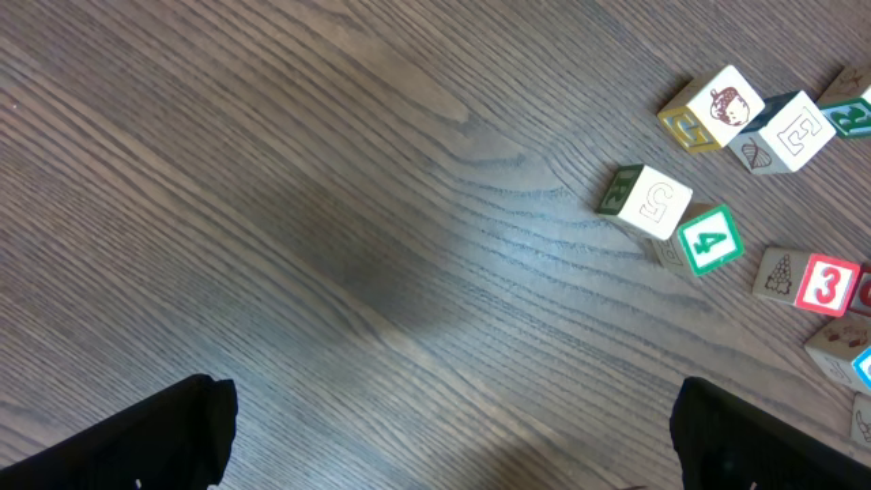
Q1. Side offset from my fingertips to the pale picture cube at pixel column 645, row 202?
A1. Should be 4.2 in to the right.

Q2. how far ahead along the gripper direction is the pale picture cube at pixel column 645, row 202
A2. 5.6 in forward.

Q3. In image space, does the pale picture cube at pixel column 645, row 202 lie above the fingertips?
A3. Yes.

